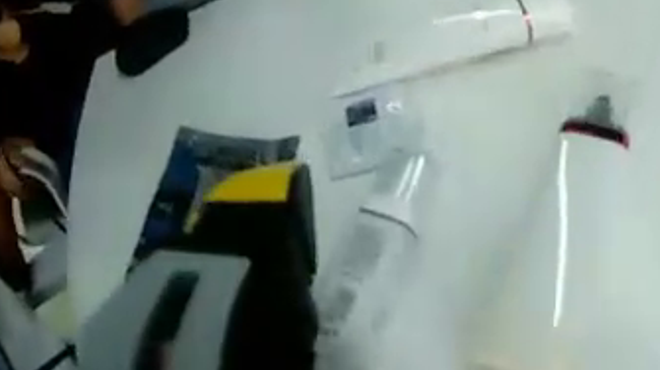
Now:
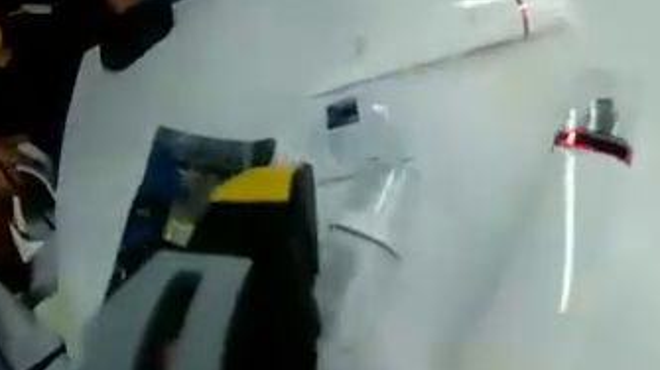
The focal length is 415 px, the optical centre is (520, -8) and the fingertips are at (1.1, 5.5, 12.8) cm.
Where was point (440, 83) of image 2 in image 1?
[453, 85]
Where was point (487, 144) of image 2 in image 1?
[498, 139]
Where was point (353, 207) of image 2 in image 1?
[378, 192]
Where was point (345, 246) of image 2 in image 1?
[370, 229]
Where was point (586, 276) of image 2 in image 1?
[590, 260]
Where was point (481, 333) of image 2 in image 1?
[495, 308]
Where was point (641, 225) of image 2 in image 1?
[640, 212]
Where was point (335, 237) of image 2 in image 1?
[361, 219]
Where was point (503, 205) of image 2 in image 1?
[513, 194]
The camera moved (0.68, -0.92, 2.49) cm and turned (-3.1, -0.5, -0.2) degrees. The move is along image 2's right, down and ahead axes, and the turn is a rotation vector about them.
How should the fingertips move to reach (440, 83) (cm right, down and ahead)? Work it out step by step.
Same point in image 1: (453, 85)
Lens distortion: small
Corrected for the turn = (453, 85) rotated by (3.1, 0.5, 0.2) degrees = (457, 61)
Shift in y = 61 - 83 = -22 px
Pixels from centre = 61 - (-8) = 69 px
Depth = (focal length * move down - pixels from centre * move ahead) / shift = (415 * (-0.92) - 69 * 2.49) / (-22) = (-381.8 - 171.81) / (-22) = -553.61 / (-22) = 25.2 cm
Right of the camera ≈ -5.0 cm
Down from the camera ≈ 5.7 cm
Offset = (right, down, depth) - fingertips = (-5.0, 5.7, 25.2) - (1.1, 5.5, 12.8) = (-6.1, 0.2, 12.4) cm
Between the fingers? no
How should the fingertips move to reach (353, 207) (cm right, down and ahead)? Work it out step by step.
Same point in image 1: (378, 192)
Lens distortion: too large to triangulate
Depth ≈ 17.4 cm
Right of the camera ≈ -8.3 cm
Down from the camera ≈ 10.7 cm
Offset = (right, down, depth) - fingertips = (-8.3, 10.7, 17.4) - (1.1, 5.5, 12.8) = (-9.4, 5.2, 4.6) cm
Between the fingers? no
